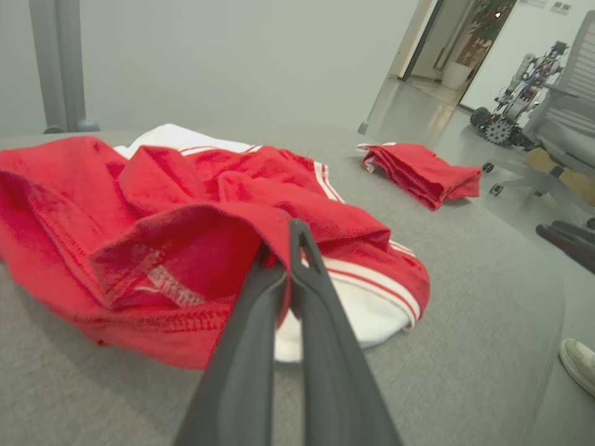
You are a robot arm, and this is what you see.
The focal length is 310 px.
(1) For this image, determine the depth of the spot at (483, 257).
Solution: It's roughly 36.0 cm from the lens.
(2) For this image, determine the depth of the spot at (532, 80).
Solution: It's roughly 245.0 cm from the lens.
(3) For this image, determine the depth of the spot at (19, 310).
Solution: It's roughly 14.1 cm from the lens.
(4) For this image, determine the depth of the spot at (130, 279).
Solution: It's roughly 13.2 cm from the lens.
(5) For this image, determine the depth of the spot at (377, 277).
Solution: It's roughly 21.3 cm from the lens.
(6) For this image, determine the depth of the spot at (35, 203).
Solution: It's roughly 15.5 cm from the lens.
